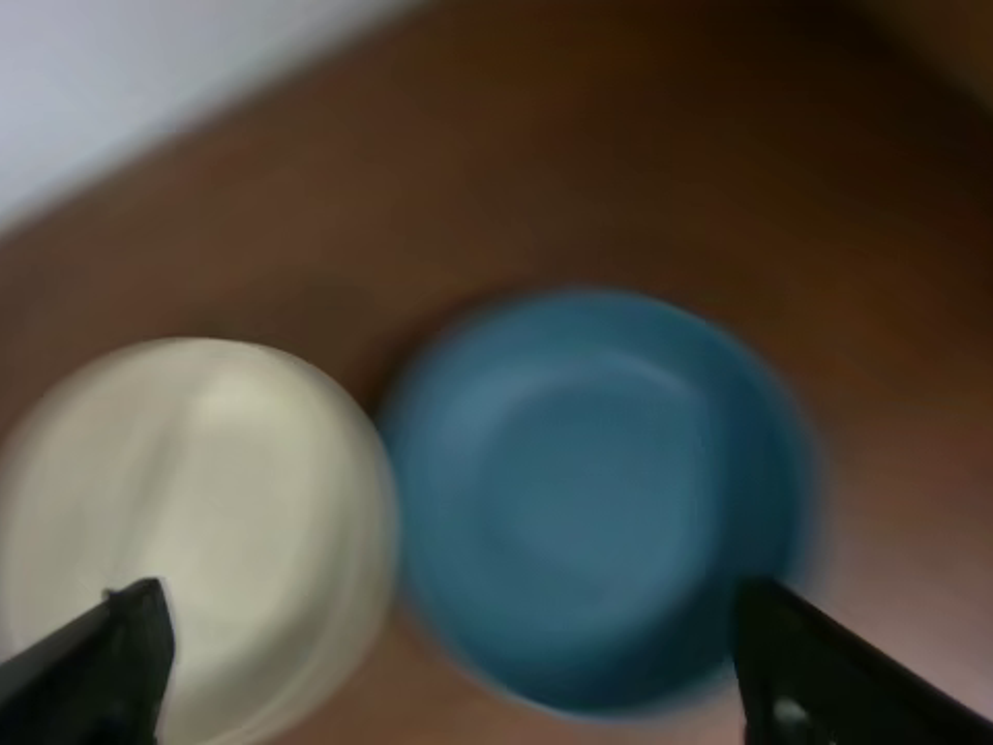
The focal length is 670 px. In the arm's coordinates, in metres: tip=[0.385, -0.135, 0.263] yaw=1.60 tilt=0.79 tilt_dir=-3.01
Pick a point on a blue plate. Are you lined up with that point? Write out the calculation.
Blue plate: pixel (594, 433)
Going straight down, the gripper lands at: (488, 618)
Error right in the picture ≈ 0.060 m
Error up in the picture ≈ 0.094 m
Picture right, in the arm's axes = (cos(yaw), sin(yaw)) = (cos(1.60), sin(1.60)) = (-0.029, 1.000)
Picture up, in the arm's axes = (-sin(yaw), cos(yaw)) = (-1.000, -0.029)
Move = error right × picture right + error up × picture up = 0.060 × (-0.029, 1.000) + 0.094 × (-1.000, -0.029) = (-0.096, 0.057) m
Target = tip + move = (0.385, -0.135) + (-0.096, 0.057) = (0.289, -0.078) m
Length of the move = √((-0.096)² + 0.057²) = 0.112 m
Lined up (within 0.02 m)? 0.112 ≥ 0.02, so no
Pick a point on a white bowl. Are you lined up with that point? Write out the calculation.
White bowl: pixel (195, 472)
Going straight down, the gripper lands at: (488, 618)
Error right in the picture ≈ -0.168 m
Error up in the picture ≈ 0.077 m
Picture right, in the arm's axes = (cos(yaw), sin(yaw)) = (cos(1.60), sin(1.60)) = (-0.029, 1.000)
Picture up, in the arm's axes = (-sin(yaw), cos(yaw)) = (-1.000, -0.029)
Move = error right × picture right + error up × picture up = -0.168 × (-0.029, 1.000) + 0.077 × (-1.000, -0.029) = (-0.072, -0.170) m
Target = tip + move = (0.385, -0.135) + (-0.072, -0.170) = (0.313, -0.305) m
Length of the move = √((-0.072)² + (-0.170)²) = 0.185 m
Lined up (within 0.02 m)? 0.185 ≥ 0.02, so no
